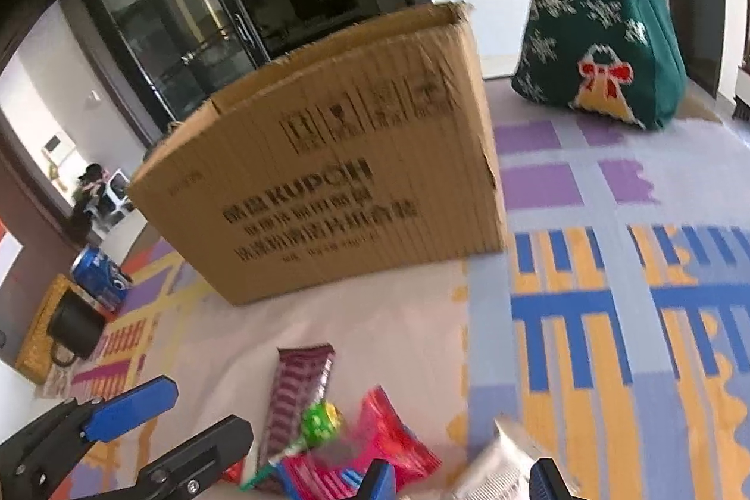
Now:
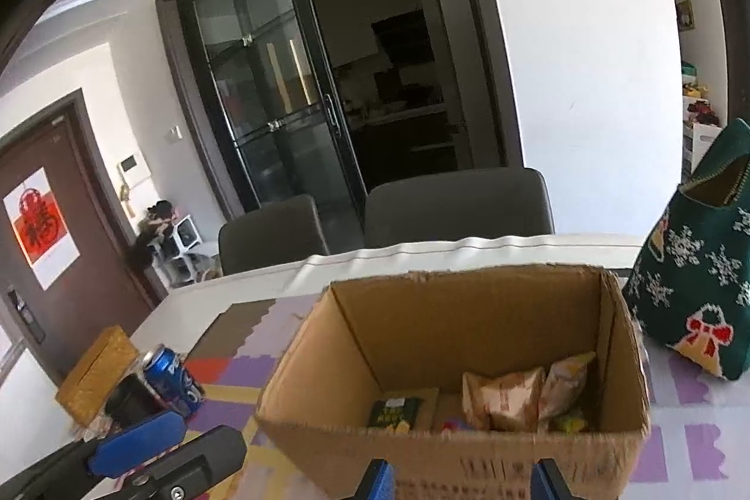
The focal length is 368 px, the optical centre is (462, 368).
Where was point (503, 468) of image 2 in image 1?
[324, 118]
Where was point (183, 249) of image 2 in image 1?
[119, 202]
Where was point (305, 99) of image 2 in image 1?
[215, 25]
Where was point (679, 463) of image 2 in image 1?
[596, 190]
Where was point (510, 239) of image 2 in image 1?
hidden
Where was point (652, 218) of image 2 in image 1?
hidden
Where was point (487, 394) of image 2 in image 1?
hidden
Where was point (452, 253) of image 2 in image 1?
hidden
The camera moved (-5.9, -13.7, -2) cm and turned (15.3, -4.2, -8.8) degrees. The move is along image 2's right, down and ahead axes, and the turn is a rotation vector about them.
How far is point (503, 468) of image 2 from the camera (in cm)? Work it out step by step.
Match in image 1: (324, 118)
Lens distortion: too large to triangulate
Depth ≈ 18.6 cm
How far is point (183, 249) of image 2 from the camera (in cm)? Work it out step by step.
Match in image 1: (119, 202)
Lens distortion: too large to triangulate
Depth ≈ 155.8 cm
